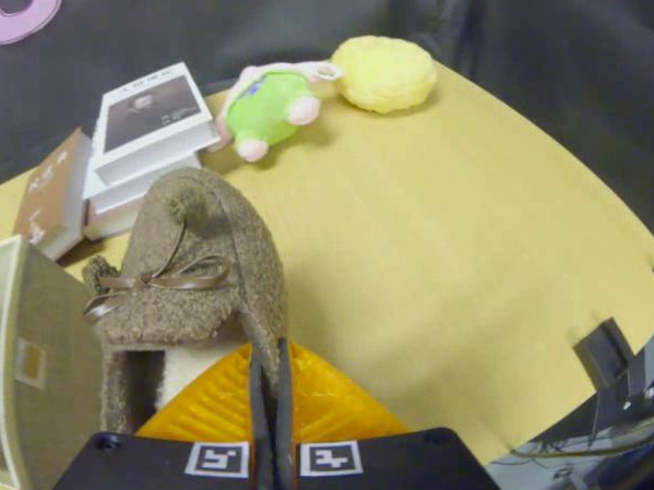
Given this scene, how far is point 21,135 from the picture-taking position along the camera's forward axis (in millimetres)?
602

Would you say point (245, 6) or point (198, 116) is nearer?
point (198, 116)

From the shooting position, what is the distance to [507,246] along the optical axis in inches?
14.84

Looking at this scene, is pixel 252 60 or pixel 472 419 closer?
pixel 472 419

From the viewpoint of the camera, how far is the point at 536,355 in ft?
0.983

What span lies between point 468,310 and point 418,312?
0.053m

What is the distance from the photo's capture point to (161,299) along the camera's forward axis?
0.471 feet

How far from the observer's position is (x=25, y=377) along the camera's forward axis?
0.171 meters

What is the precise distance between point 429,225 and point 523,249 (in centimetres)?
11.9

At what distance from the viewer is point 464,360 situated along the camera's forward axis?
31.1 cm

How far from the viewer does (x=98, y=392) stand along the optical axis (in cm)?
25.8

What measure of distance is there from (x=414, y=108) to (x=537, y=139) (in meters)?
0.208

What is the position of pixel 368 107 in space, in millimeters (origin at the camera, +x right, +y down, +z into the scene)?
(70, -240, 513)

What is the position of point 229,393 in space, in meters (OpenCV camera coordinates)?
(-0.031, 0.059, 0.110)

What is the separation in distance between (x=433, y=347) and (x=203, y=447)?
0.953 feet

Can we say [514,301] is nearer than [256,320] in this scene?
No

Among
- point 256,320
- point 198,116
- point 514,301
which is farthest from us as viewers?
point 198,116

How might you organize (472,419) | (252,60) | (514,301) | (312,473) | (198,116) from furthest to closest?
(252,60) > (198,116) > (514,301) > (472,419) > (312,473)

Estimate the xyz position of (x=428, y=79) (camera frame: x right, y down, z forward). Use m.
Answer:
(0.163, -0.279, 0.473)

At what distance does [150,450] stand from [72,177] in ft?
1.663

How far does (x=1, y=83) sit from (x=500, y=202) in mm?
1015

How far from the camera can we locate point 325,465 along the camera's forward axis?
0.069 metres

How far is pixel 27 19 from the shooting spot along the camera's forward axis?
1.291 ft
